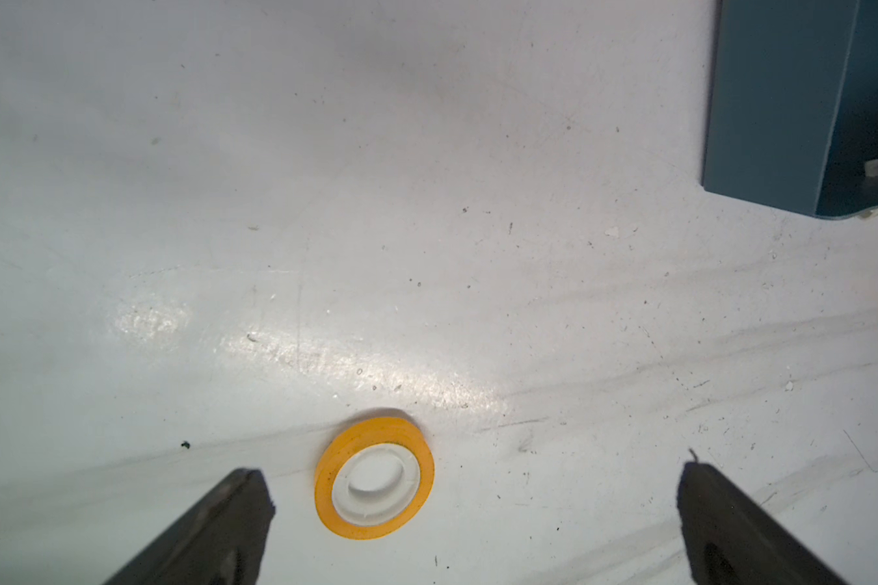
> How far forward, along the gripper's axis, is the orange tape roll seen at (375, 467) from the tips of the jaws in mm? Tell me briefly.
76mm ahead.
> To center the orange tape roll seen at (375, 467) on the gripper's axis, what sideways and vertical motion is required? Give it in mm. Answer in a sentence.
Go 37mm left and 98mm down.
